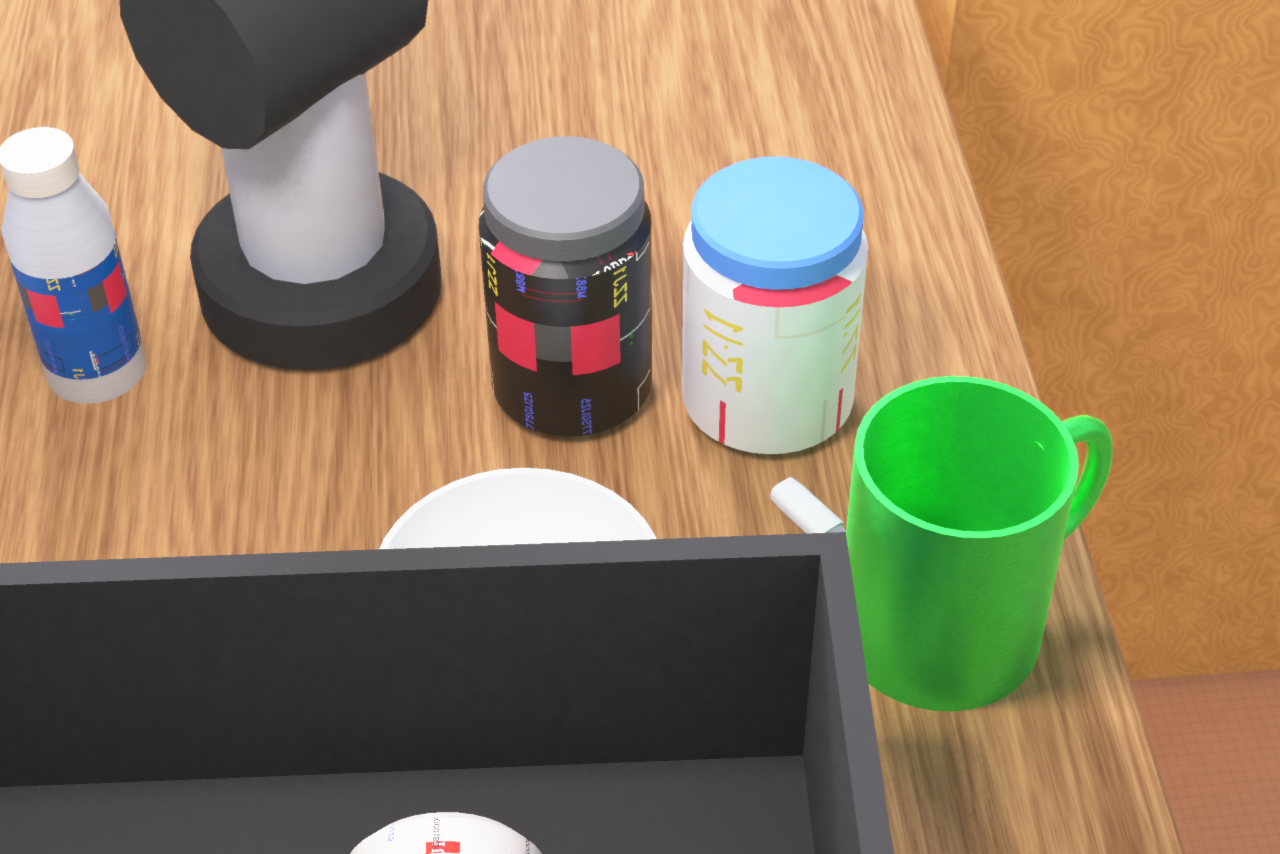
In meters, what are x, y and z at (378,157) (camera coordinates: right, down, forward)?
(-0.132, -0.136, 1.028)

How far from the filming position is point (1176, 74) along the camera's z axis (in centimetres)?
136.9

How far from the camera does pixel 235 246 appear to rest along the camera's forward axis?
0.93 meters

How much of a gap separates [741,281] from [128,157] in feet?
1.24

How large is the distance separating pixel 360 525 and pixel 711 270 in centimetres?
18.3

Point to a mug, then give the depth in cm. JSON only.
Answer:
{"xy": [957, 585], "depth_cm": 73.3}

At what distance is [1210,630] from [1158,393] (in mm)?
326

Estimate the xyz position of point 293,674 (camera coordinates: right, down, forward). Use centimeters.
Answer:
(-12.3, 8.8, 72.2)

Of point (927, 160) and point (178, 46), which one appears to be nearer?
point (178, 46)

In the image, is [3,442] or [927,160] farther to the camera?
[927,160]

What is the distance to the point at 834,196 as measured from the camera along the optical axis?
830 millimetres

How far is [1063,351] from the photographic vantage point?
1.55 meters

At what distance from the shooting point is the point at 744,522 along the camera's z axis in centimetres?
85.6

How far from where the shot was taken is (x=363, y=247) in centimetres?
91.1

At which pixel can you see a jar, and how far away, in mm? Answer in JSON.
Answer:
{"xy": [772, 304], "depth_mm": 814}

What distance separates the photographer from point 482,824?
2.208ft

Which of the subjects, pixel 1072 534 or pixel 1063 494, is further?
pixel 1072 534

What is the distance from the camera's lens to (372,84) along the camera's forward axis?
1.07m

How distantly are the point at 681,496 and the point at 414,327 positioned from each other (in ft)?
0.51
